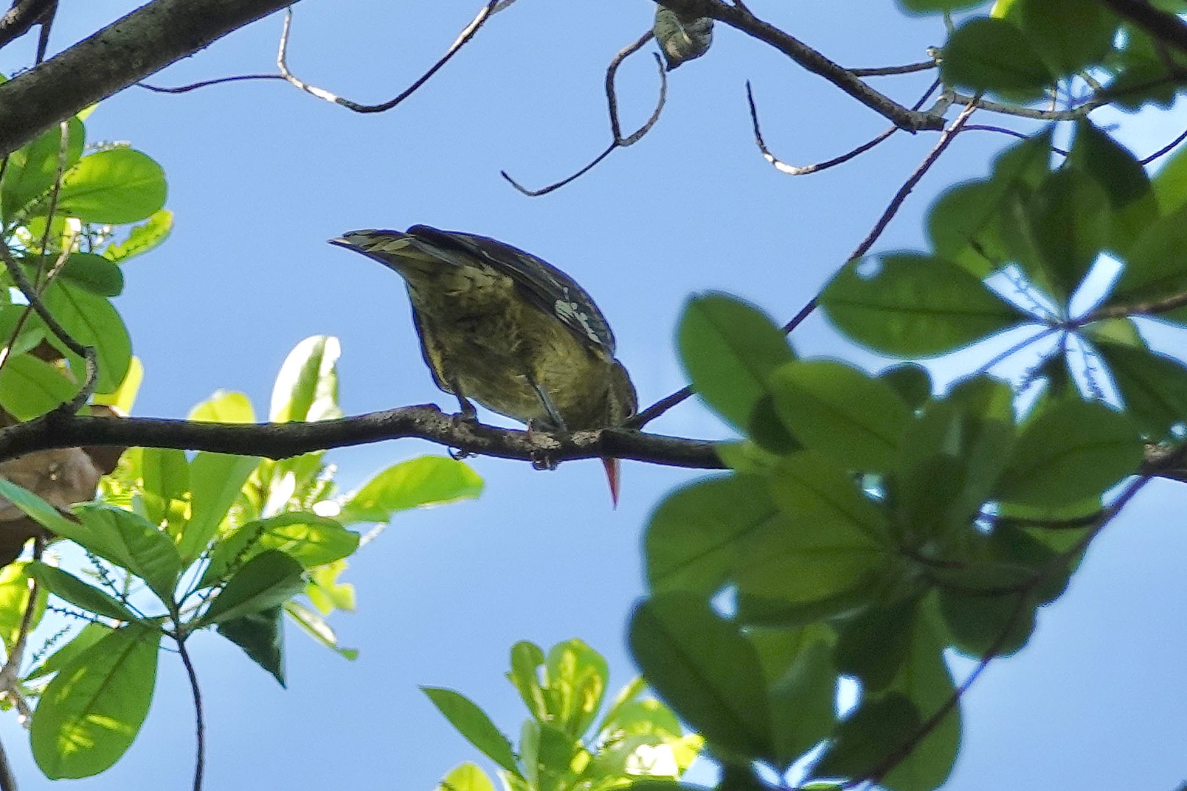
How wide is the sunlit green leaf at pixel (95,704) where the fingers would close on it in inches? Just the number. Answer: 2.7
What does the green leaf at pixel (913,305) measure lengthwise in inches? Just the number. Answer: 3.9
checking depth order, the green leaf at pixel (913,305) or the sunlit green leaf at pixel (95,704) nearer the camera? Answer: green leaf
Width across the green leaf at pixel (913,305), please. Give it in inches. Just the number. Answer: 1.9
